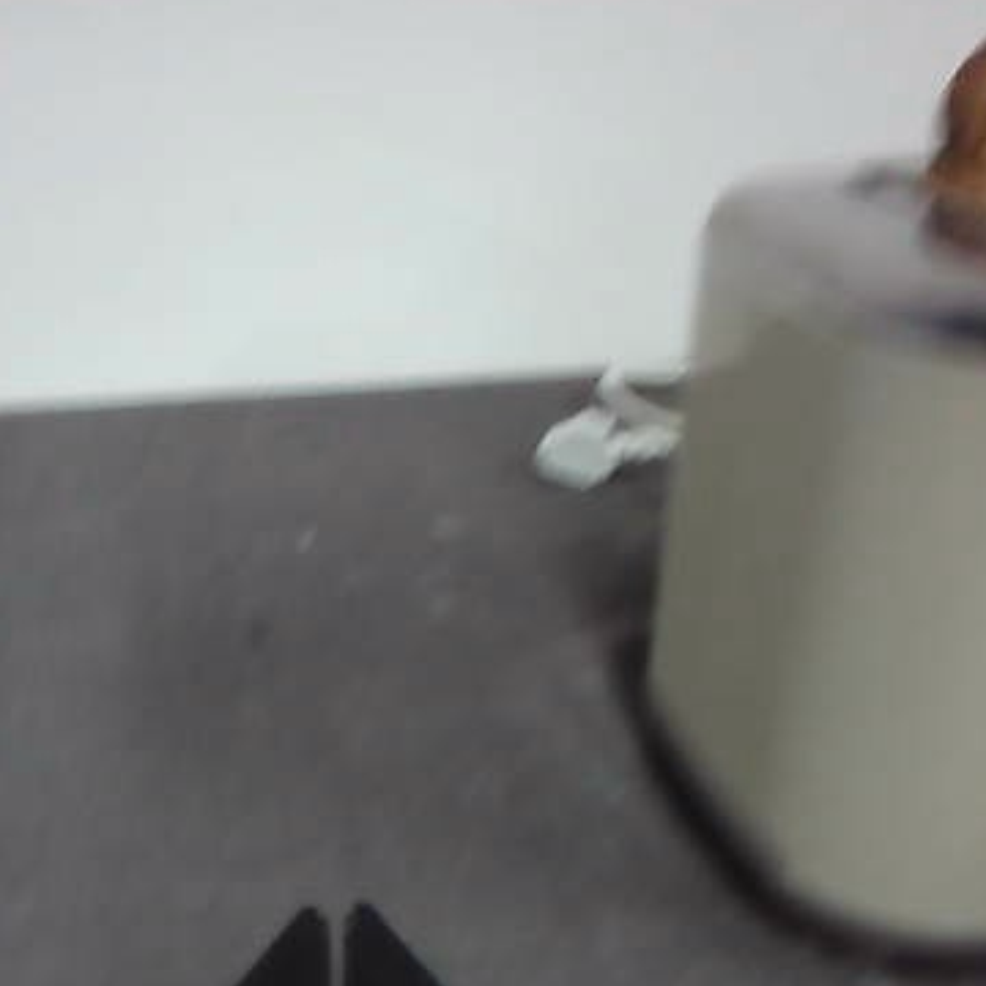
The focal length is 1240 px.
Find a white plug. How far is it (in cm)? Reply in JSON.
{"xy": [592, 436], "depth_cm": 60.7}
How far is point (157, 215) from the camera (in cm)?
68.2
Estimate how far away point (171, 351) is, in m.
0.721
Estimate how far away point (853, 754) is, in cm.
30.1
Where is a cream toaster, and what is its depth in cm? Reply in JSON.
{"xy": [924, 669], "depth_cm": 27.9}
